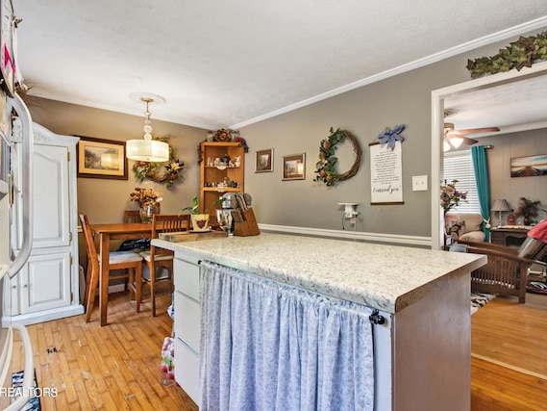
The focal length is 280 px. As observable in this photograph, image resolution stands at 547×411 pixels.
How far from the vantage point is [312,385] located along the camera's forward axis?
85 cm

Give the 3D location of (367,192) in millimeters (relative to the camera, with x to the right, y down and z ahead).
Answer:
(929, -122, 2775)

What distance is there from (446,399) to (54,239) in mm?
3262

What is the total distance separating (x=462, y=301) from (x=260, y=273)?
852mm

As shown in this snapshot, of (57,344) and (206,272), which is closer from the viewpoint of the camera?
(206,272)

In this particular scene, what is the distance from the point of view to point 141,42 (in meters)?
2.13

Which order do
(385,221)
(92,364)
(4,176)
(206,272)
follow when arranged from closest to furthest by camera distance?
(4,176) → (206,272) → (92,364) → (385,221)

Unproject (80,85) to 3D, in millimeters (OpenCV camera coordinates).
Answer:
(-1959, -1221, 2928)

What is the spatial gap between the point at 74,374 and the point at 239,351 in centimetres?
152

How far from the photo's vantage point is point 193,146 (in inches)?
170

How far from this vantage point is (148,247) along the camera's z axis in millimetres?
3411

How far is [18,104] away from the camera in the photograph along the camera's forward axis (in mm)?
779

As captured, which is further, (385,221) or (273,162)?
(273,162)

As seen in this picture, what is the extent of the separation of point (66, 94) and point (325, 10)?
2.99 m

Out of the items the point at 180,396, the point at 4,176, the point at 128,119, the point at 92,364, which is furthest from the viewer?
the point at 128,119

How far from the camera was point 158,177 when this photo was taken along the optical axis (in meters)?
3.94

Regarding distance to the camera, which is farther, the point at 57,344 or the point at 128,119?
the point at 128,119

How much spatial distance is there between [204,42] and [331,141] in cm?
154

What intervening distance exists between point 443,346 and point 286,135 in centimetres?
297

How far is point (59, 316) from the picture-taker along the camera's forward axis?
2.82 m

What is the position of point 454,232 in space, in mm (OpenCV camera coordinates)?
(3343, 498, 5185)

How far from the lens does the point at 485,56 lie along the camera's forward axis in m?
2.03

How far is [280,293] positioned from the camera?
1005 mm
